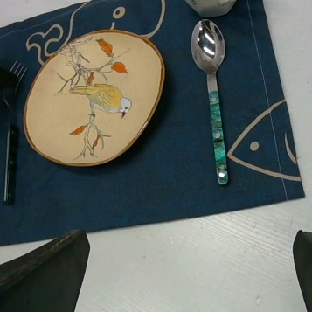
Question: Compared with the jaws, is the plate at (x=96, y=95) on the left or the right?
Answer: Left, that's it.

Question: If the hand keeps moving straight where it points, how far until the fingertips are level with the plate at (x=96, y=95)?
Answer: Close to 30.6 cm.

